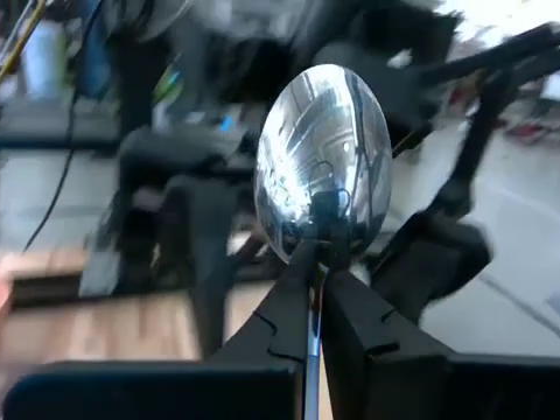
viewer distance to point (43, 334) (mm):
512
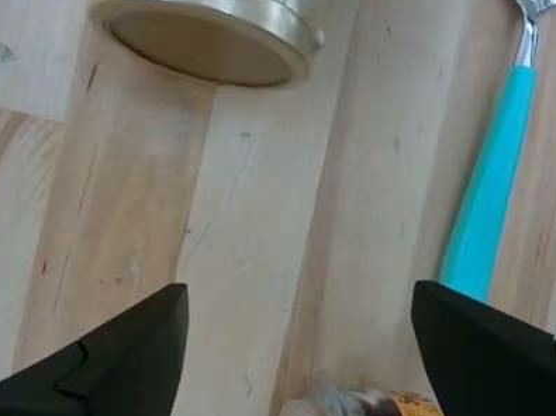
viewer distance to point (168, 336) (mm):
87
